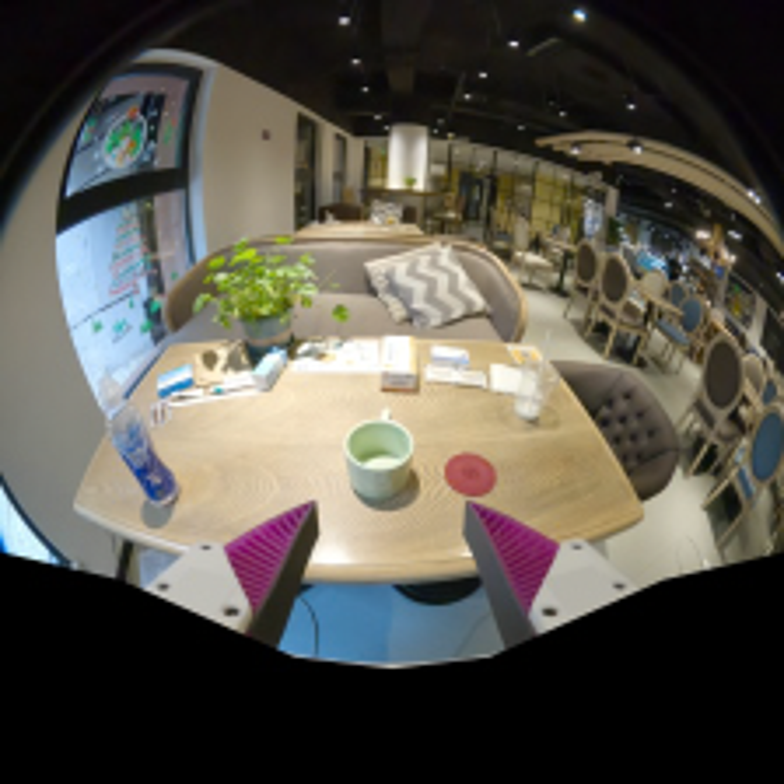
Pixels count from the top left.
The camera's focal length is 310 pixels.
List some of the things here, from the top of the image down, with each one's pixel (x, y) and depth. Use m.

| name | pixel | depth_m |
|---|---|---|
| gray sofa | [341, 260] | 1.577 |
| green potted plant | [253, 288] | 0.606 |
| gray zigzag pillow | [435, 292] | 1.398 |
| white tissue box | [397, 351] | 0.692 |
| clear drinking glass | [537, 383] | 0.547 |
| gray tufted chair | [631, 418] | 0.821 |
| light green mug | [379, 453] | 0.501 |
| red round coaster | [467, 474] | 0.493 |

